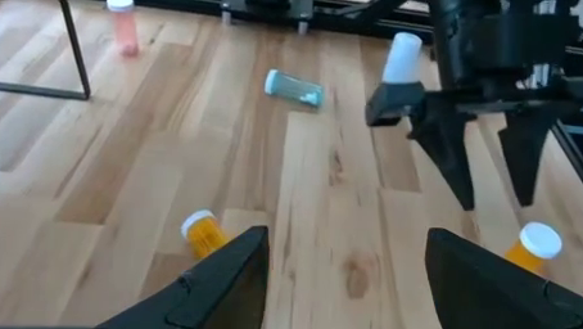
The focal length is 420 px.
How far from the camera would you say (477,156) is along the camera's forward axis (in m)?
0.426

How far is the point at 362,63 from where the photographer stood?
53.8 centimetres

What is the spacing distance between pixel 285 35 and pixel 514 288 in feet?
1.773

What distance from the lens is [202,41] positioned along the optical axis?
53.7 cm

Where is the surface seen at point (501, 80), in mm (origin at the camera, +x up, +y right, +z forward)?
(61, 152, 293)

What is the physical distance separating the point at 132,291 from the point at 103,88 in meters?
0.248

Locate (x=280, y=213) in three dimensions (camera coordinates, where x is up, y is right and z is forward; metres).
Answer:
(-0.041, -0.009, 0.347)

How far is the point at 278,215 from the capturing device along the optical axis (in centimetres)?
34.5

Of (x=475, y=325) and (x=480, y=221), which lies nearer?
(x=475, y=325)

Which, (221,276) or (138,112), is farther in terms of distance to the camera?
(138,112)

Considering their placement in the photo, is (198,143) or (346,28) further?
(346,28)

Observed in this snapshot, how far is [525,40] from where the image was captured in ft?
0.918

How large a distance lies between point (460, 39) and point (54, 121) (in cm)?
36.5

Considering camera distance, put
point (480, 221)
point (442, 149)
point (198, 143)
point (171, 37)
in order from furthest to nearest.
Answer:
point (171, 37) → point (198, 143) → point (480, 221) → point (442, 149)

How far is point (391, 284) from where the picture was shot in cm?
30.6

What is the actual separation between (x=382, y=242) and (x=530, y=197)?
0.122m

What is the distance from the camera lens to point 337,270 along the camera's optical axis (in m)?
0.312

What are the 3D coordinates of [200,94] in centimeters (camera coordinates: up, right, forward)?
(7.5, -9.7, 45.7)

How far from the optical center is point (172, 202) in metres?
0.346

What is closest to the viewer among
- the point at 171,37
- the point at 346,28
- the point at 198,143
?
the point at 198,143

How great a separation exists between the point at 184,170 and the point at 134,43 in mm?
208

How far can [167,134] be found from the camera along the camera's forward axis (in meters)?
0.405

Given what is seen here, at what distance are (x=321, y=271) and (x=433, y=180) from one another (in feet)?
0.508
